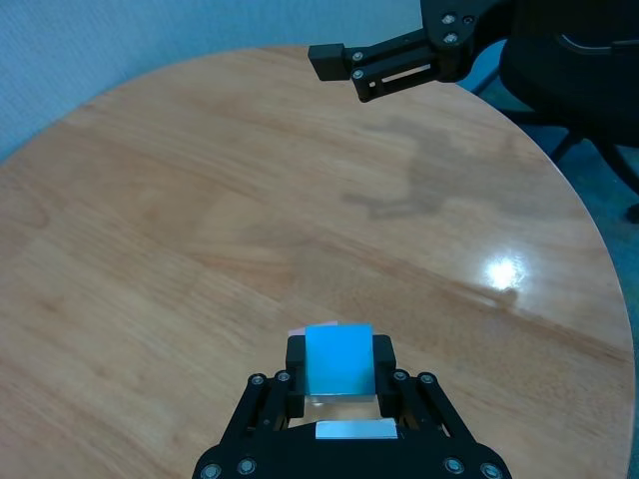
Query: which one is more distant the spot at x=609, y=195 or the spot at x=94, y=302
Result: The spot at x=609, y=195.
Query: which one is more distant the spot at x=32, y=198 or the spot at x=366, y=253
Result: The spot at x=32, y=198.
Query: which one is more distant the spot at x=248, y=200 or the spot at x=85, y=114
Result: The spot at x=85, y=114.
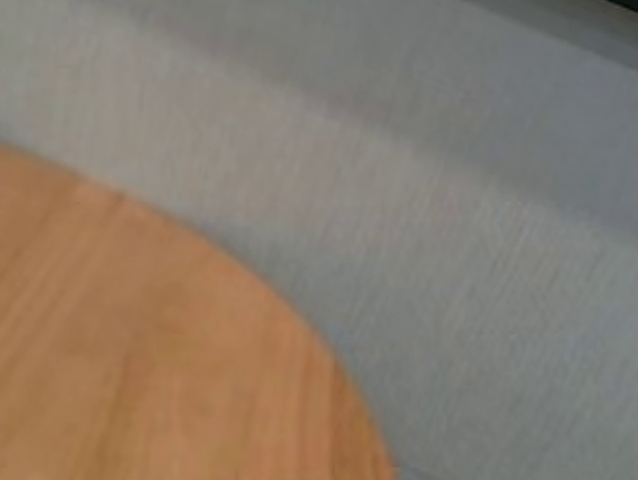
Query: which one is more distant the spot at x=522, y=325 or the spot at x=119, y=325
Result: The spot at x=522, y=325.
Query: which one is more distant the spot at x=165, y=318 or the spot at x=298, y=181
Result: The spot at x=298, y=181.
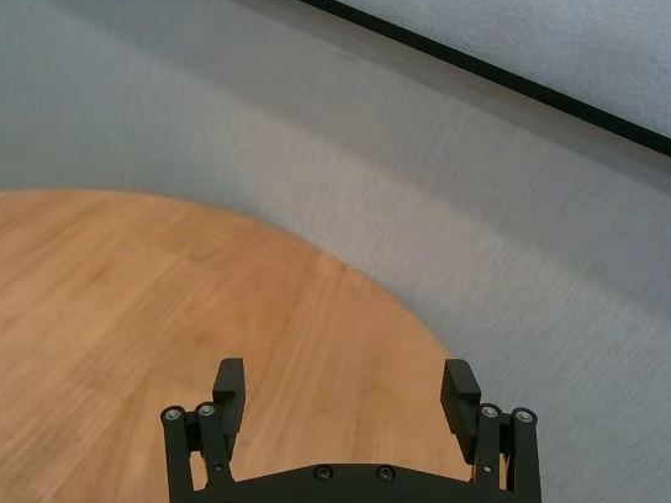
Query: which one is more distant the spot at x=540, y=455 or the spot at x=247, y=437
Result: The spot at x=540, y=455.
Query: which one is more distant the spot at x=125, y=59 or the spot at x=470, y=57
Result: The spot at x=125, y=59.
